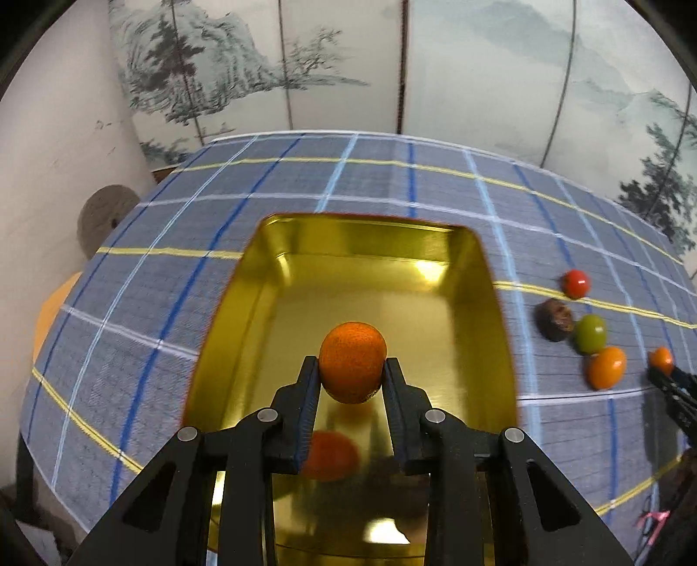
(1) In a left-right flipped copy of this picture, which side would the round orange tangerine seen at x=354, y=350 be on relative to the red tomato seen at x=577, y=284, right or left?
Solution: right
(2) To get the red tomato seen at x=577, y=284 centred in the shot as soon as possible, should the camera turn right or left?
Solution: right
